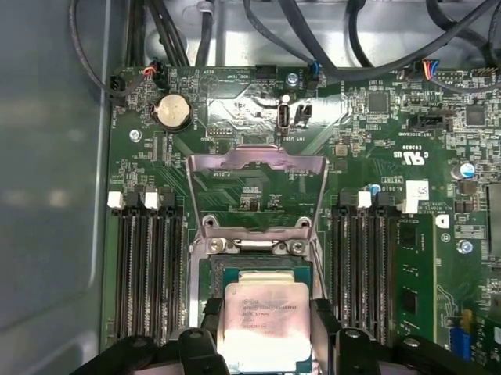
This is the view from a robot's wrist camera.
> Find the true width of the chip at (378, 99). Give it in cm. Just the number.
1.2
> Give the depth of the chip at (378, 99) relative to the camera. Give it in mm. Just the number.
186
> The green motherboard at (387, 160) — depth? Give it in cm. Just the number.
18.3
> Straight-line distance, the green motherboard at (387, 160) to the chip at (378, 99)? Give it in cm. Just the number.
3.7
